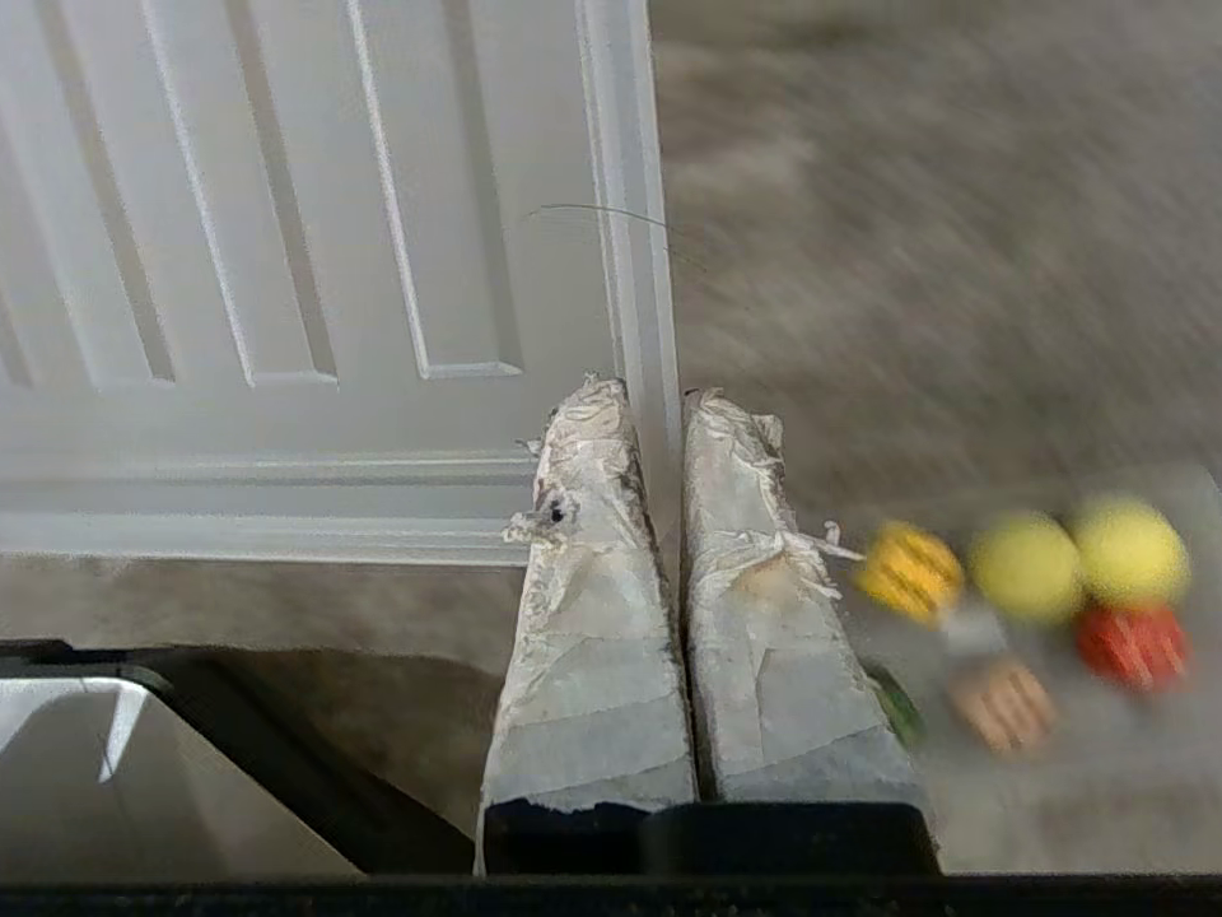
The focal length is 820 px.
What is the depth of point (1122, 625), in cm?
54.3
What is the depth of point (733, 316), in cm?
61.8
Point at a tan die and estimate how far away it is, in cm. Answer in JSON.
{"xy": [1001, 703], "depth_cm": 54.3}
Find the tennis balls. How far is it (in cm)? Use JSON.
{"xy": [1066, 555], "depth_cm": 54.1}
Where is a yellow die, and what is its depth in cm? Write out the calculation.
Pixel: (909, 572)
Edge pixels: (866, 551), (958, 595)
Span in the image = √((958 - 866)² + (595 - 551)²) = 102 px
True span ≈ 6.7 cm
Distance from the camera = focal length × true span / span in the image = 820 × 6.7 / 102 = 53.9 cm
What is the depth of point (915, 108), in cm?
61.9
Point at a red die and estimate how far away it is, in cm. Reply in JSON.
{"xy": [1132, 645], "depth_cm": 54.0}
